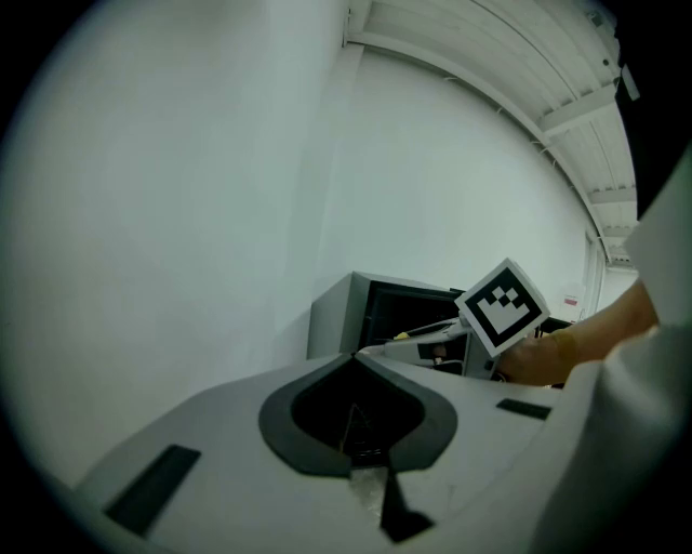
Seen from the camera, of the spot at (436, 290) and the spot at (212, 259) the further one is the spot at (436, 290).
Measured point to point, the spot at (212, 259) and the spot at (291, 363) are 68.5 centimetres apart.
The depth of the spot at (372, 132) is 73.0 centimetres.
